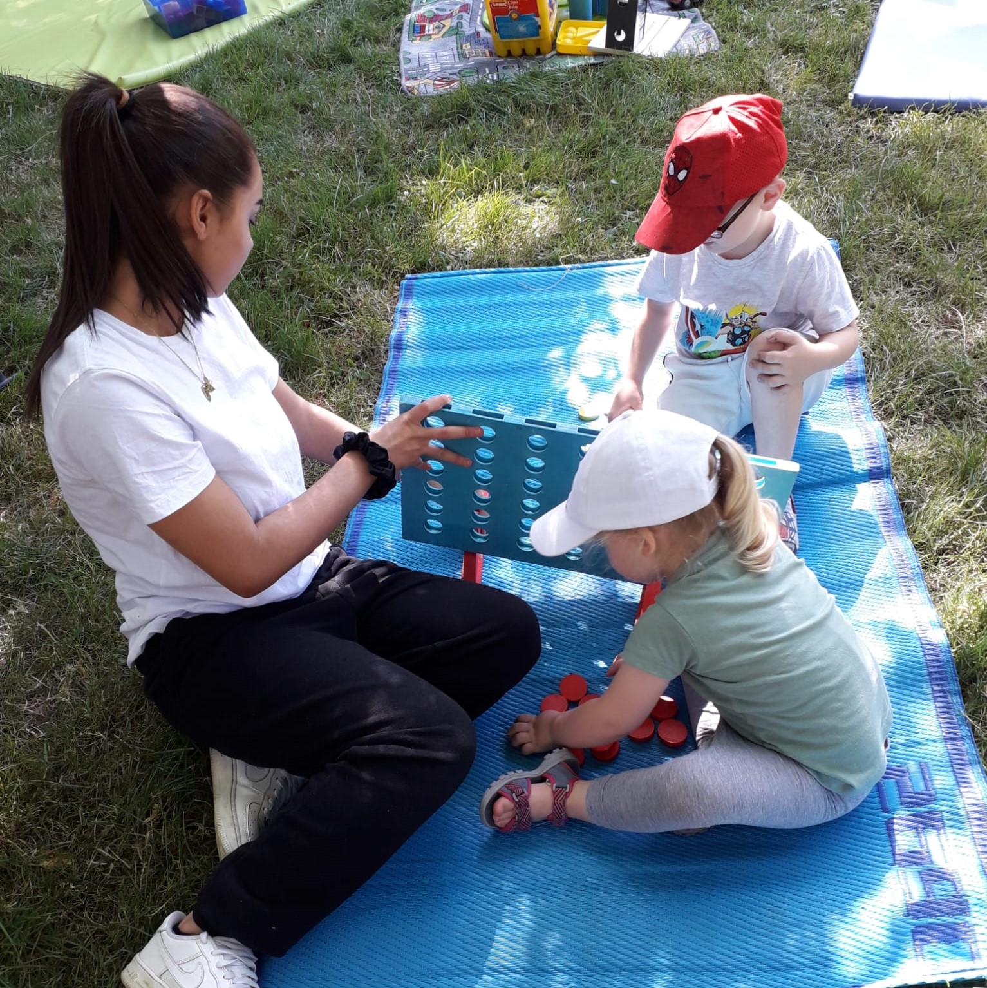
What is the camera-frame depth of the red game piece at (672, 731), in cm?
187.8
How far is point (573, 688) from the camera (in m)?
1.970
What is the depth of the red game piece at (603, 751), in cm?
186.1
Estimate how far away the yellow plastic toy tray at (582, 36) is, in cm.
389.1
